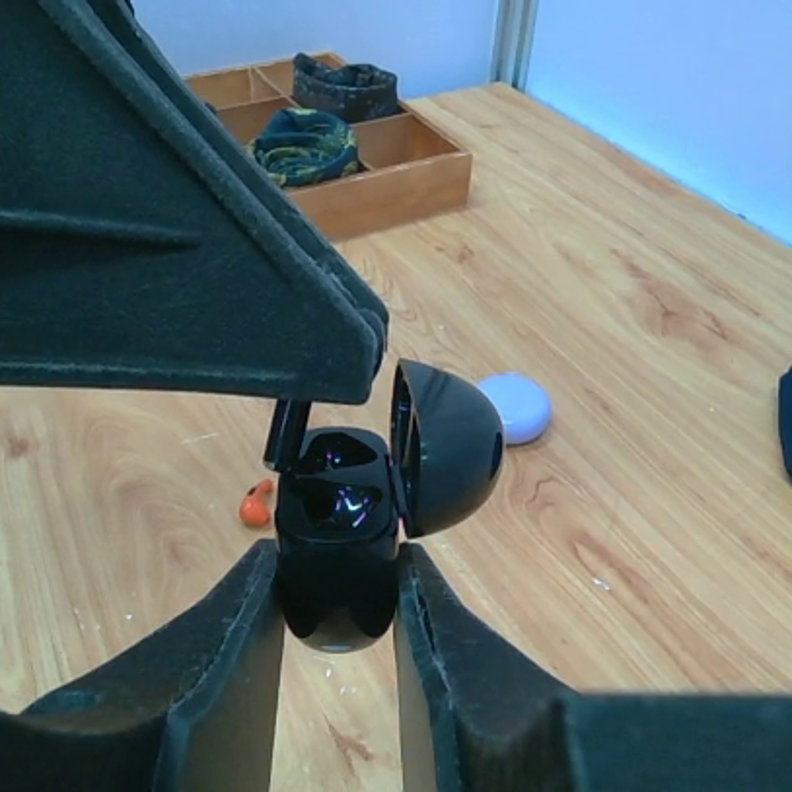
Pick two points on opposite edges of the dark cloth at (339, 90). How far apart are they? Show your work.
True span ≈ 9.0 cm
Edge pixels: (295, 83), (397, 99)
Span in the image = √((397 - 295)² + (99 - 83)²) = 103 px
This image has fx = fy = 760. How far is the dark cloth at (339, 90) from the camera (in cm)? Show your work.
Depth = focal length × true span / span in the image = 760 × 9.0 / 103 = 66.4 cm
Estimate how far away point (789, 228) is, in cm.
63.7
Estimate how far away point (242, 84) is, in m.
0.730
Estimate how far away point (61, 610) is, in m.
0.361
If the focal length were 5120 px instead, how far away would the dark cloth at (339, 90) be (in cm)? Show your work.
Depth = focal length × true span / span in the image = 5120 × 9.0 / 103 = 447.4 cm
